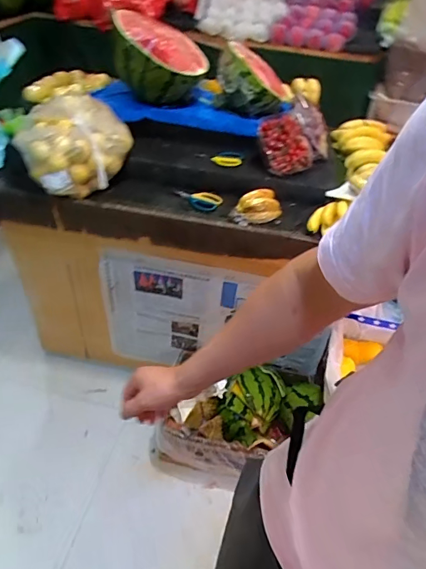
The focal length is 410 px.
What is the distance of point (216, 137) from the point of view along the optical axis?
3.843ft

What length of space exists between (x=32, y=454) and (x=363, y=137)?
60.85 inches

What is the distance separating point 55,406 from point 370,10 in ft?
8.25

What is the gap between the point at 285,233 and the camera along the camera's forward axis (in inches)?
39.92

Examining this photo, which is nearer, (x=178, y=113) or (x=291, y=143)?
(x=291, y=143)

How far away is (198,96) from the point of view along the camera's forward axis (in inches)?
49.81

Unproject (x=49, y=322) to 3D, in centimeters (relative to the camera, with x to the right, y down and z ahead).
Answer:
(-60.7, 13.9, 151.4)

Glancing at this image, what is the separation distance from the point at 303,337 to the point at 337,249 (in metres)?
0.17

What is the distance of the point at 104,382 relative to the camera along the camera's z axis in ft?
5.41

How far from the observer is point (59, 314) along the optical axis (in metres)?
1.51

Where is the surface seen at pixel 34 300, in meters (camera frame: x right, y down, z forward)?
(-0.631, 0.058, 1.443)

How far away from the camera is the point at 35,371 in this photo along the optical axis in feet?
5.40

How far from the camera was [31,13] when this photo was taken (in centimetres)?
209.8

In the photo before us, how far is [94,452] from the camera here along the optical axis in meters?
1.45

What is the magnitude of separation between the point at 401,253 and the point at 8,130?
50.08 inches

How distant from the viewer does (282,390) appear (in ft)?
4.61

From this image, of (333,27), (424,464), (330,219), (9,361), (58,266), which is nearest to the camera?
(424,464)

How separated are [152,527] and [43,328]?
30.87 inches

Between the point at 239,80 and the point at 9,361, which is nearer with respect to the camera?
the point at 239,80

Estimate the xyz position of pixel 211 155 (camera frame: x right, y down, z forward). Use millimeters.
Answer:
(-4, -370, 1162)

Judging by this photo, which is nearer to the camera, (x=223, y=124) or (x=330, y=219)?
(x=330, y=219)

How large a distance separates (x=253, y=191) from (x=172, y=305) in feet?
1.73

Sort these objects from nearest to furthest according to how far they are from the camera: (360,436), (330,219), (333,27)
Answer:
(360,436), (330,219), (333,27)
